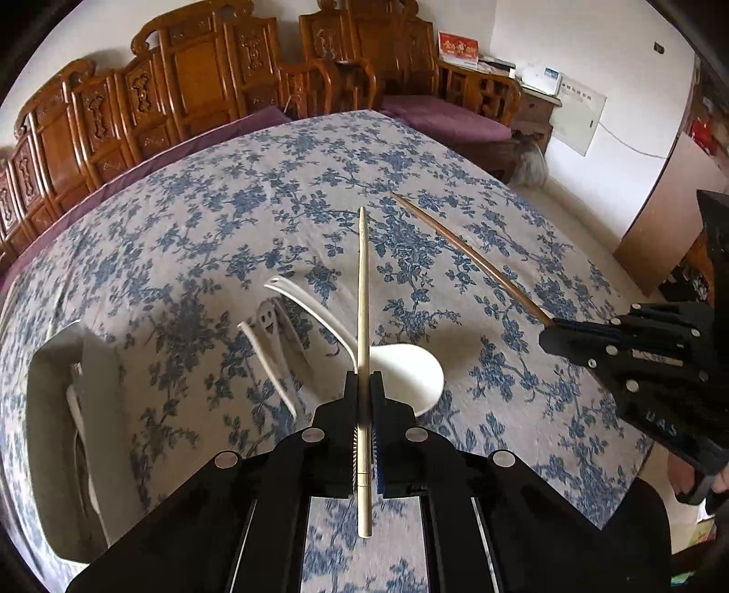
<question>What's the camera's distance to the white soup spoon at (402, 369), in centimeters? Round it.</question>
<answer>19 cm</answer>
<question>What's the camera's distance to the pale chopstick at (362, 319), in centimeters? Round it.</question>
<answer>15 cm</answer>
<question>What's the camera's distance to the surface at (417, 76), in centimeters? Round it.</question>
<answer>103 cm</answer>
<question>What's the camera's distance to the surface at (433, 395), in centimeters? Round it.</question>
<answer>16 cm</answer>
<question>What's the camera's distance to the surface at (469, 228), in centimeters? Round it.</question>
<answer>30 cm</answer>
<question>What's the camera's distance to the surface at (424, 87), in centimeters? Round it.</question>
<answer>108 cm</answer>
